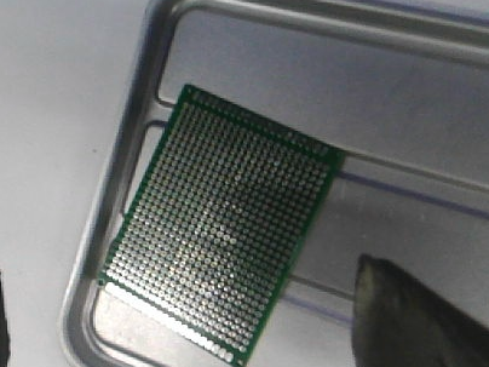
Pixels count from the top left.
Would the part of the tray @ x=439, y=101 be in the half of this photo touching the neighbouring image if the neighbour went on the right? yes
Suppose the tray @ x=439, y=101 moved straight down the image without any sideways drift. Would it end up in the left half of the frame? no
